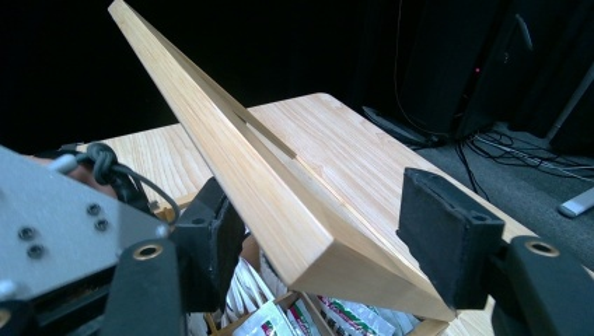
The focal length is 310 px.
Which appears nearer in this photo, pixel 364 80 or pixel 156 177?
pixel 156 177

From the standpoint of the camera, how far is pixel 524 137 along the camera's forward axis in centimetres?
181.3

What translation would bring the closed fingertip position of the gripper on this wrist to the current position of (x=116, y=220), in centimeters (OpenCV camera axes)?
(-8.4, 1.5, 1.4)

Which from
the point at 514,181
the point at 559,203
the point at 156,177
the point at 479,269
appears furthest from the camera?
the point at 514,181

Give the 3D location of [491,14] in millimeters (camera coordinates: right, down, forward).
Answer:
(810, -638, 1258)

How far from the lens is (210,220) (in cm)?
7.0

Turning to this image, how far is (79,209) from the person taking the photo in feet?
0.39

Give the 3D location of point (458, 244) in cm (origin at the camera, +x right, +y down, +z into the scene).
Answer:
(3.8, 1.8, 7.1)

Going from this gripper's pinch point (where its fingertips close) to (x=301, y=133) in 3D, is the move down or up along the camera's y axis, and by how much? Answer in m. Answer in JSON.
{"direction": "up", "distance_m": 0.068}

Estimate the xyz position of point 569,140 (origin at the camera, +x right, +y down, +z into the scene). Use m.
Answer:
(1.496, -0.148, 1.657)

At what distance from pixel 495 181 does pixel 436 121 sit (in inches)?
16.25

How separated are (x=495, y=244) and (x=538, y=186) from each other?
5.958 ft

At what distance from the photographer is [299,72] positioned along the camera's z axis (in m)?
1.37

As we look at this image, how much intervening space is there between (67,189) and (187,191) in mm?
311

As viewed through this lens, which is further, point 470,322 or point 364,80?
point 364,80

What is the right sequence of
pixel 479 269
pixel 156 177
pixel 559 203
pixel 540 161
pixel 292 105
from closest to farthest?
pixel 479 269 → pixel 156 177 → pixel 292 105 → pixel 559 203 → pixel 540 161

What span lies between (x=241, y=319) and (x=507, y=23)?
1.59 meters

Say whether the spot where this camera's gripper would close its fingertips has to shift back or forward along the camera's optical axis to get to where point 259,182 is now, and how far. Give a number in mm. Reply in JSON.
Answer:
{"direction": "back", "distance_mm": 49}

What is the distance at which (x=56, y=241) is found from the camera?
112 millimetres

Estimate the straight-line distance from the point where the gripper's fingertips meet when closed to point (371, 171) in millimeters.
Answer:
381

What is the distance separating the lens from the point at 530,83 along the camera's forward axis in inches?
68.05

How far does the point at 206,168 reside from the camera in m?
0.46

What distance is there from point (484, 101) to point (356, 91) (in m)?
0.66

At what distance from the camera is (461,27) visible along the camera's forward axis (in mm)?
1343

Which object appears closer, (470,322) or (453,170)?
(470,322)

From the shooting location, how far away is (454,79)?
57.26 inches
